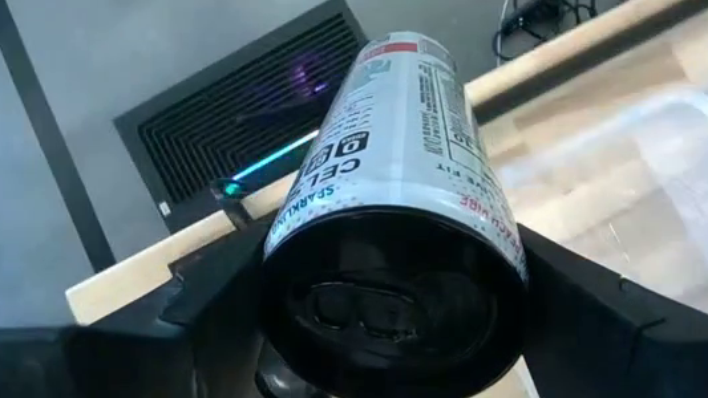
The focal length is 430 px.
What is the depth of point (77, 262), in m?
1.323
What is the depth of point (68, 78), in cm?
136.5
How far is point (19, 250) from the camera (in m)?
1.336
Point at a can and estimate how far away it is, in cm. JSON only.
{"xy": [397, 276], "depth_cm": 8.1}
